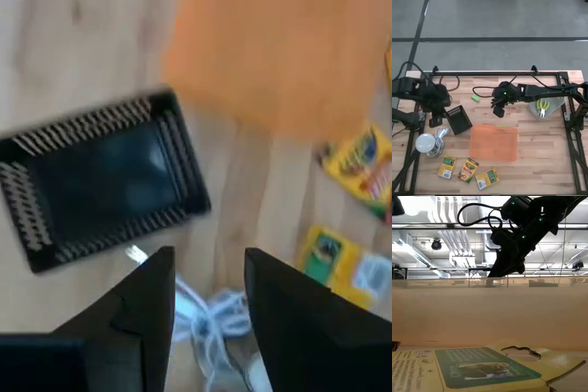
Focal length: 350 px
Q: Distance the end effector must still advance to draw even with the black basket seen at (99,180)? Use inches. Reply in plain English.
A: The black basket seen at (99,180) is 8.6 inches ahead.
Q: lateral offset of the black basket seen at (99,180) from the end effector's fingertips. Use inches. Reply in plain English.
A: 3.3 inches left, approximately.
